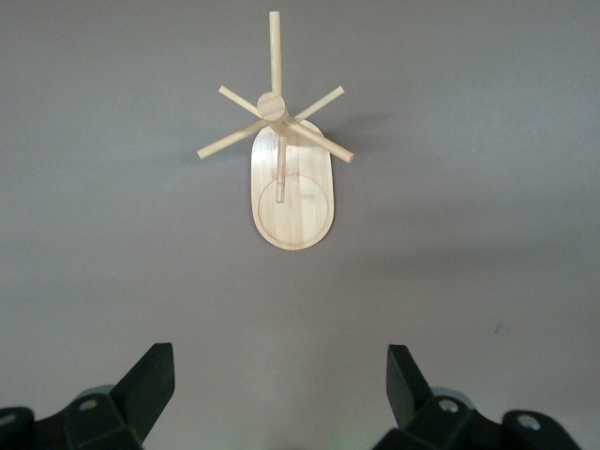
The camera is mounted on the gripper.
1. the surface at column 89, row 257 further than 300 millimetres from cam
Yes.
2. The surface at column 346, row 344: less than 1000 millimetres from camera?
Yes.
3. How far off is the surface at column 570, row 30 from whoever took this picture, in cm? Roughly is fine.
57
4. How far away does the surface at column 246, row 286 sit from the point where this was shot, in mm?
648
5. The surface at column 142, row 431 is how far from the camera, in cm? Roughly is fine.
13
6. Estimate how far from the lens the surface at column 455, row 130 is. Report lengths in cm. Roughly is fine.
60
